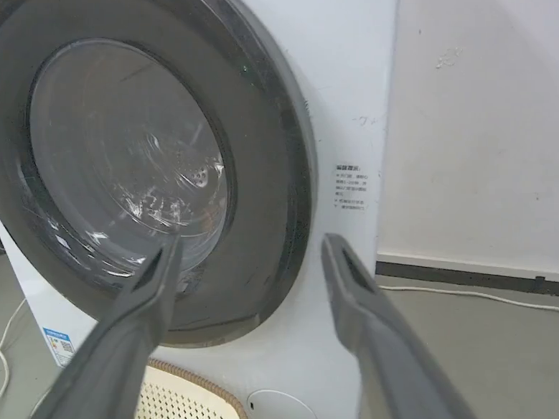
(1) What is the distance between the camera and the spot at pixel (149, 169)? Answer in inches.
Solution: 17.9
(2) How far is the cream perforated basket at (194, 398) beyond the washing machine at (330, 112) as seen from the camera? Answer in inches.
Solution: 8.1
(3) How far into the scene is the spot at pixel (451, 134), counting from the camera? Answer in inches.
Solution: 32.1
